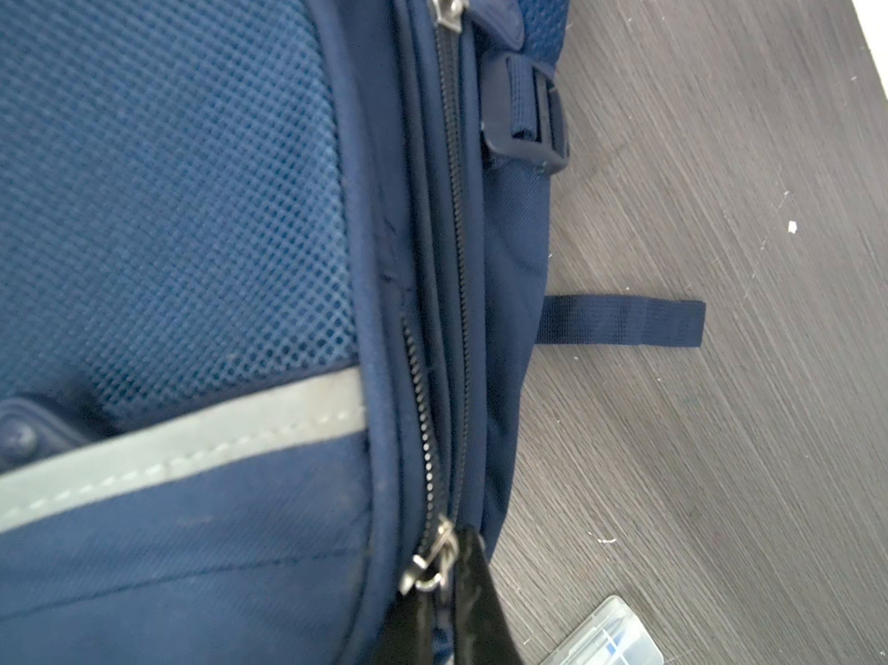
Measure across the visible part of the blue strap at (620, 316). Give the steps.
Actual span: about 2.5 cm
Edges: (620, 344), (621, 296)
Span in pixels = sqrt((621 - 620)^2 + (344 - 296)^2) = 48 px
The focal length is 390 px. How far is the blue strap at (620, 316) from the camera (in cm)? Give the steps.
Depth = focal length * actual span / span in pixels = 390 * 2.5 / 48 = 20.3 cm
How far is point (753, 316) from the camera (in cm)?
23.4
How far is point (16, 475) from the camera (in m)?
0.064
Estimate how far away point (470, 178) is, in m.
0.124
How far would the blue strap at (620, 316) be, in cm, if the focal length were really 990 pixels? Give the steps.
Depth = focal length * actual span / span in pixels = 990 * 2.5 / 48 = 51.6 cm
